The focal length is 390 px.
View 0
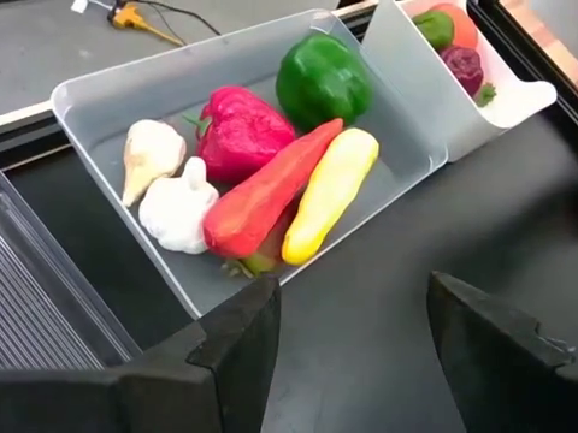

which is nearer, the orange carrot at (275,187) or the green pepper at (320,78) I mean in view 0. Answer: the orange carrot
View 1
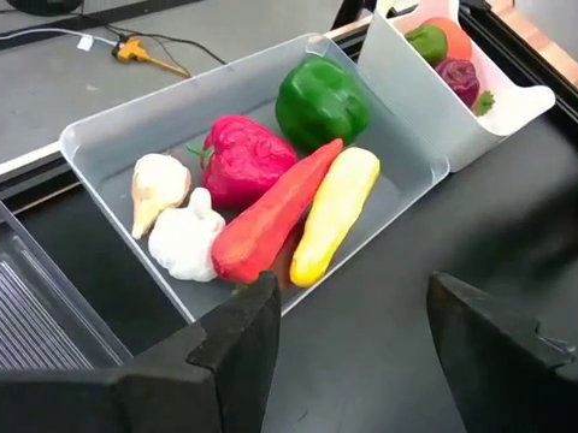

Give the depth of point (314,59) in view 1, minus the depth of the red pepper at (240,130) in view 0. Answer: 60 millimetres
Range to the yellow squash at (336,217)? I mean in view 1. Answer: roughly 286 millimetres
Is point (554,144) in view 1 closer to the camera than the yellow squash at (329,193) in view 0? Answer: no
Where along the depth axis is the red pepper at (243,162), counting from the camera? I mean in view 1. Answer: roughly 295 millimetres
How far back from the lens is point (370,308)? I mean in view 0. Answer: roughly 330 millimetres
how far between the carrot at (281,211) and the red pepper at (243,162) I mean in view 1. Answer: roughly 48 millimetres
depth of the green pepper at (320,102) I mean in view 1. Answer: roughly 334 millimetres
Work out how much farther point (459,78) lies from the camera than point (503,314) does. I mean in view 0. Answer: roughly 293 millimetres
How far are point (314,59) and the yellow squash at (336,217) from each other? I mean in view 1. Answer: roughly 155 millimetres
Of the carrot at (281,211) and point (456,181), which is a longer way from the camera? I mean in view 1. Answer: point (456,181)
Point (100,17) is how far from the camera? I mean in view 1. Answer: roughly 1548 millimetres
